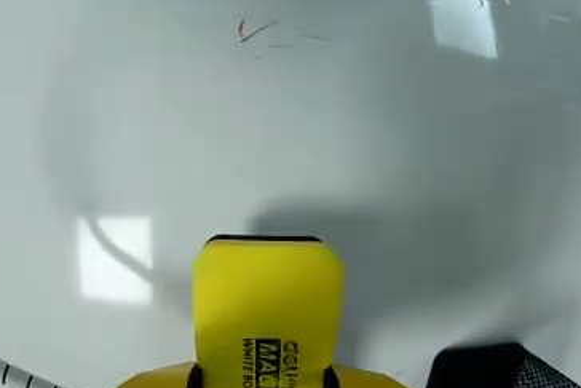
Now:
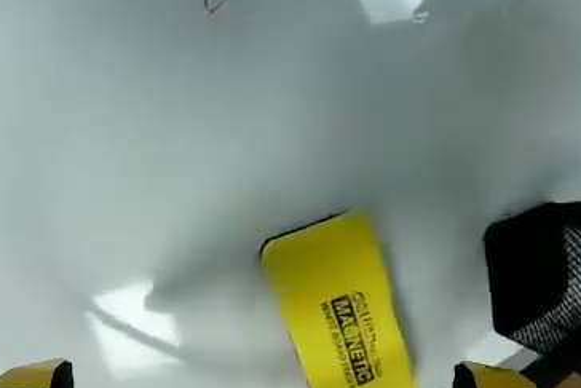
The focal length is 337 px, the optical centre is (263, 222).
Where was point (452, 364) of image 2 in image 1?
out of view
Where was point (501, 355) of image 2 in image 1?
out of view
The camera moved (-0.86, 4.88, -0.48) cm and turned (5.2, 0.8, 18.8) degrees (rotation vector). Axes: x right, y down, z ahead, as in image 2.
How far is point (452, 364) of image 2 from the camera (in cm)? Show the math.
Match in image 1: out of view, so can't triangulate
Depth ≈ 16.7 cm
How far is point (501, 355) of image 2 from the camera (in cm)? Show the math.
Match in image 1: out of view, so can't triangulate
Depth ≈ 16.7 cm
